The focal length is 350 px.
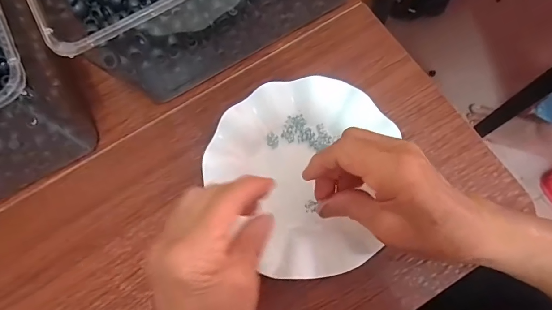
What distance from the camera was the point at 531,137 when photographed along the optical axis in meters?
0.835

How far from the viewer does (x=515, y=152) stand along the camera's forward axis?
2.925ft

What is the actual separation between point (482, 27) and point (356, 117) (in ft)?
3.536

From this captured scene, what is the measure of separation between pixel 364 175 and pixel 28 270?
12.83 inches

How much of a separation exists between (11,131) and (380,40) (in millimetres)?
374

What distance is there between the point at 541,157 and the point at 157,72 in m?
0.925

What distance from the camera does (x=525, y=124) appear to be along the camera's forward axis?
825 mm

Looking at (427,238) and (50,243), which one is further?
(50,243)

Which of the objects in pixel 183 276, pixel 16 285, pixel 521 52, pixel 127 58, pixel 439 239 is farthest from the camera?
pixel 521 52

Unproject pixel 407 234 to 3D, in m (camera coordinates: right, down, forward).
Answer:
(0.083, 0.050, 0.223)

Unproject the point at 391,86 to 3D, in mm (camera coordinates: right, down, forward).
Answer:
(122, -73, 371)

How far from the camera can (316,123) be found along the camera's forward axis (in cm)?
35.1

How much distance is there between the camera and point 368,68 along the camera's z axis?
380mm

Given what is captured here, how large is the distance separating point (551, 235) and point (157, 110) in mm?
360

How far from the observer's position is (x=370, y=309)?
12.34 inches

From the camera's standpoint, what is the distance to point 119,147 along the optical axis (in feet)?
1.177

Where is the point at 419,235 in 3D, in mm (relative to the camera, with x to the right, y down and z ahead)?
(90, 51, 221)

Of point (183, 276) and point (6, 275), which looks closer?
point (183, 276)

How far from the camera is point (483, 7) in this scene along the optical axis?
1121mm

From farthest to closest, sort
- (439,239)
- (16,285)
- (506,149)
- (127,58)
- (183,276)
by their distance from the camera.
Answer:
(506,149) > (16,285) > (127,58) > (439,239) > (183,276)

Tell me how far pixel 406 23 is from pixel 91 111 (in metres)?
0.941

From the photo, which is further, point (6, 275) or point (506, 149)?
point (506, 149)

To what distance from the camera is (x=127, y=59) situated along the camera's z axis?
11.38 inches
